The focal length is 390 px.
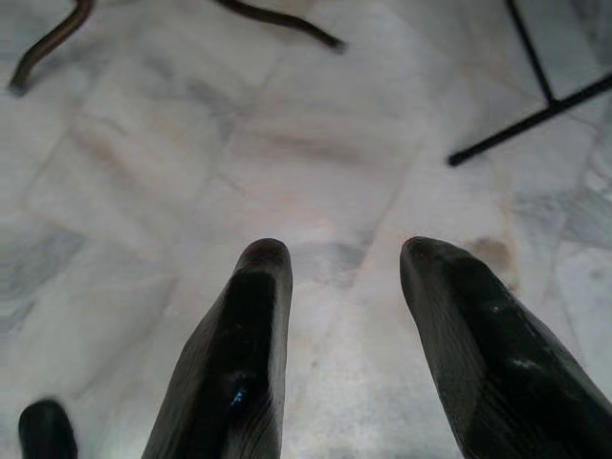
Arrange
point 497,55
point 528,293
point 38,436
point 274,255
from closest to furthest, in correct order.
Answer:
point 274,255 → point 38,436 → point 528,293 → point 497,55

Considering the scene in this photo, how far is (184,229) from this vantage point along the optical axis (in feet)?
2.448

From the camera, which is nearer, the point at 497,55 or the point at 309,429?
the point at 309,429

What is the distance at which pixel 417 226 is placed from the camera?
779 millimetres

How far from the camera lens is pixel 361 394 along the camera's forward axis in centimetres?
68.4

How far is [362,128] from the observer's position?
0.828m

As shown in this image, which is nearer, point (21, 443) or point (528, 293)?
point (21, 443)

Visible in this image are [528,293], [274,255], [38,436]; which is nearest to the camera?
[274,255]

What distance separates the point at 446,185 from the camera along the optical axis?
807 millimetres

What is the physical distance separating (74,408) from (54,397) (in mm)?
37

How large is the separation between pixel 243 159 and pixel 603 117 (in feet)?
2.604

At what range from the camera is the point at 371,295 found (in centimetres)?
72.6

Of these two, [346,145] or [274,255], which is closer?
[274,255]

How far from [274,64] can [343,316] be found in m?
0.558

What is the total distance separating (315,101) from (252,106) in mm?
135

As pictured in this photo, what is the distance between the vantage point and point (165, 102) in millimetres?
824

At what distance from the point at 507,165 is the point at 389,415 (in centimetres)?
55.9

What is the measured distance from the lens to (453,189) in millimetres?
806

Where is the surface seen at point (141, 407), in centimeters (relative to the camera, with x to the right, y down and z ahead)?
(-27.8, 30.3, 64.7)

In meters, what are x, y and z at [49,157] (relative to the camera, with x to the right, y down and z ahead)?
(-0.533, -0.145, 0.797)

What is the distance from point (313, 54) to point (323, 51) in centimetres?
2.5

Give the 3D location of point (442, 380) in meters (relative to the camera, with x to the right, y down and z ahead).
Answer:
(0.029, 0.032, 0.081)

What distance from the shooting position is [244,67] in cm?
84.4
